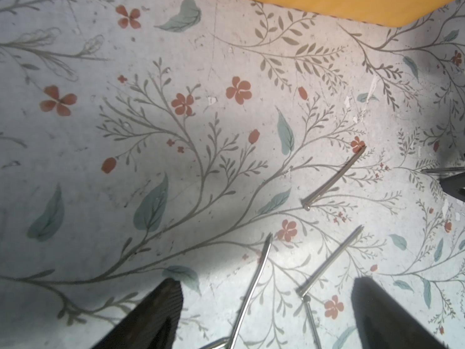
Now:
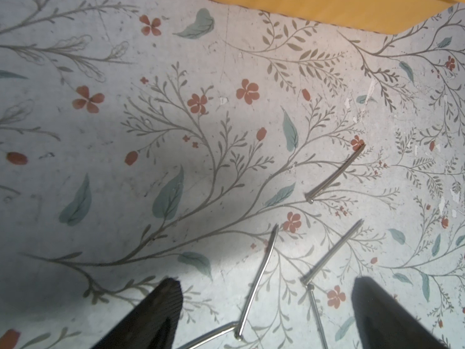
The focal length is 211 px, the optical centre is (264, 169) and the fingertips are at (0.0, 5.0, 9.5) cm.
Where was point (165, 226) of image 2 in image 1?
[148, 238]
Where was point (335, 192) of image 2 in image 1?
[334, 197]
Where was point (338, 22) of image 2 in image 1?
[337, 14]
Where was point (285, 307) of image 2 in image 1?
[279, 320]
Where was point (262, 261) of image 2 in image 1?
[255, 272]
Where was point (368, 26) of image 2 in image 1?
[370, 18]
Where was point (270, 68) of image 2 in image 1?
[263, 65]
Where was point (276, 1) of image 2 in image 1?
out of view
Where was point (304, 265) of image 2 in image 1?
[300, 275]
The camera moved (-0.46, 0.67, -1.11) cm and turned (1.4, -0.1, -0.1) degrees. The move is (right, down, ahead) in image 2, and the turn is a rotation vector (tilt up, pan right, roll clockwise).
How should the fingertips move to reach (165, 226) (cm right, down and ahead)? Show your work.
Match in image 1: (148, 238)
Lens distortion: small
Without the rotation = (148, 238) rotated by (-1.4, 0.1, 0.1) degrees = (147, 243)
Shift in x = 147 - 165 = -18 px
Pixels from centre = 147 - 264 = -117 px
Depth = (focal length · move right - pixels from centre · move ahead) / shift = (211 · (-0.46) - (-117) · (-1.11)) / (-18) = (-97.06 - 129.87) / (-18) = -226.93 / (-18) = 12.6 cm
Right of the camera ≈ -6.0 cm
Down from the camera ≈ 3.2 cm
From the fingertips = (right, down, depth) - fingertips = (-6.0, 3.2, 12.6) - (0.0, 5.0, 9.5) = (-6.0, -1.8, 3.1) cm
Is that point where the fingertips would close? no
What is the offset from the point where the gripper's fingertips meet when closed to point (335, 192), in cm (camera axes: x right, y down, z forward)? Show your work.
Match in image 1: (334, 197)
Lens distortion: small
Without the rotation = (334, 197) rotated by (-1.4, 0.1, 0.1) degrees = (335, 202)
Shift in y = 202 - 192 = 10 px
Pixels from centre = 202 - 169 = 33 px
Depth = (focal length · move down - pixels from centre · move ahead) / shift = (211 · 0.67 - 33 · (-1.11)) / 10 = (141.37 - (-36.63)) / 10 = 178 / 10 = 17.8 cm
Right of the camera = (x - centre x) · depth / focal length = (335 - 264) · 17.8 / 211 = 6.0 cm
Down from the camera = (y - centre y) · depth / focal length = (192 - 169) · 17.8 / 211 = 1.9 cm
From the fingertips = (right, down, depth) - fingertips = (6.0, 1.9, 17.8) - (0.0, 5.0, 9.5) = (6.0, -3.1, 8.3) cm
Is that point where the fingertips would close? no
